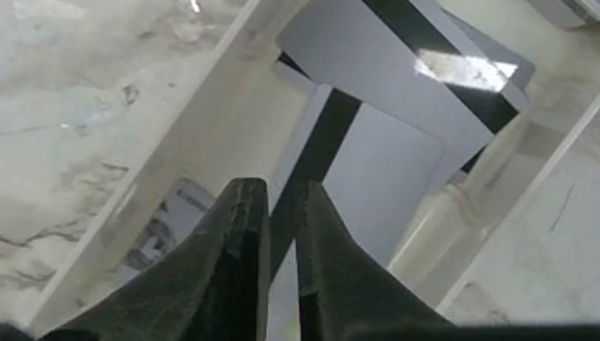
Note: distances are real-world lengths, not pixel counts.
Q1. Please estimate how far pixel 126,97 lies from pixel 494,226.
A1. About 0.156 m

Q2. Depth of pixel 126,97 from the viewer?
A2. About 0.302 m

Q3. Please report the distance between the lens and pixel 74,171.
A3. About 0.308 m

Q4. what is distance of pixel 494,226 to the camera
A4. About 0.229 m

Q5. how far away is pixel 159,31 from pixel 595,290
A5. About 0.200 m

Q6. For this image, determine the depth of pixel 159,31.
A6. About 0.296 m

Q7. i need the depth for pixel 239,123
A7. About 0.298 m

